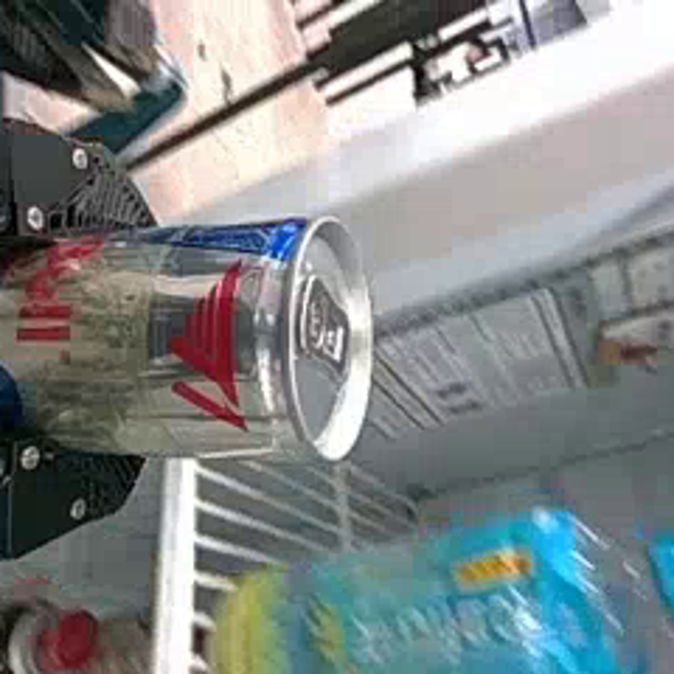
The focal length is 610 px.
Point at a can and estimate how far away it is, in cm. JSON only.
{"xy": [167, 341], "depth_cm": 12.0}
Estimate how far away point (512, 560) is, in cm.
22.2
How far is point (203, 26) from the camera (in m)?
1.69
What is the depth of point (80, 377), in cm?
12.5
